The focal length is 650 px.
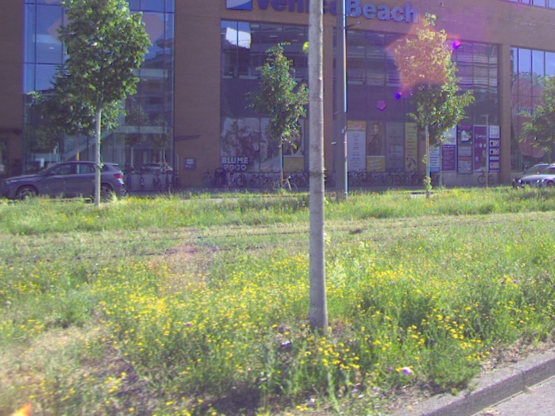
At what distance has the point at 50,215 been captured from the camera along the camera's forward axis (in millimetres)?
15543

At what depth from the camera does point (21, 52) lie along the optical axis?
1537 inches

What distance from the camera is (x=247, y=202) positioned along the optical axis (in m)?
18.4

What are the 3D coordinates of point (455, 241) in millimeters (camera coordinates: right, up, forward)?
(2737, -498, 9826)

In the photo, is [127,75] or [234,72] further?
[234,72]

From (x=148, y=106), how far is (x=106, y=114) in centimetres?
772

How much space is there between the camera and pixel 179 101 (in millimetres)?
40917

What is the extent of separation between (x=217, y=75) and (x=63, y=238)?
2993 centimetres

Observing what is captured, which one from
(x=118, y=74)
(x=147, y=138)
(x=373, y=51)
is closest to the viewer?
(x=118, y=74)

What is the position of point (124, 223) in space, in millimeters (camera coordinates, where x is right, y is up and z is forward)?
(-3487, -322, 15294)

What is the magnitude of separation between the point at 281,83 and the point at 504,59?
24301 mm

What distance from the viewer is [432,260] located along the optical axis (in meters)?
7.55

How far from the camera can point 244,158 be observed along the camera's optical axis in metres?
42.4

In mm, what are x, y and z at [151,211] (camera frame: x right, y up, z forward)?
(-3077, -50, 16391)

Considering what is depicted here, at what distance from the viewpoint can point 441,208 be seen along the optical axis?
18974mm

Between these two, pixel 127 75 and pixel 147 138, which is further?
pixel 147 138

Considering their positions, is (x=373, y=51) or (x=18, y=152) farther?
(x=373, y=51)

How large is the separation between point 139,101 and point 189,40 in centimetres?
484

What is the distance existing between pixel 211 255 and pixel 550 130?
1410 inches

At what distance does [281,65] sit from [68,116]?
10.5 meters

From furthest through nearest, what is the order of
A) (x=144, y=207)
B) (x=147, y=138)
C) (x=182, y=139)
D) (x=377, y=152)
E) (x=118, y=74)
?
(x=377, y=152), (x=182, y=139), (x=147, y=138), (x=118, y=74), (x=144, y=207)

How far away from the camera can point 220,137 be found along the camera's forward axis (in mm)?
41925

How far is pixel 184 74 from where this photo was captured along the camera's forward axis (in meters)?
40.9
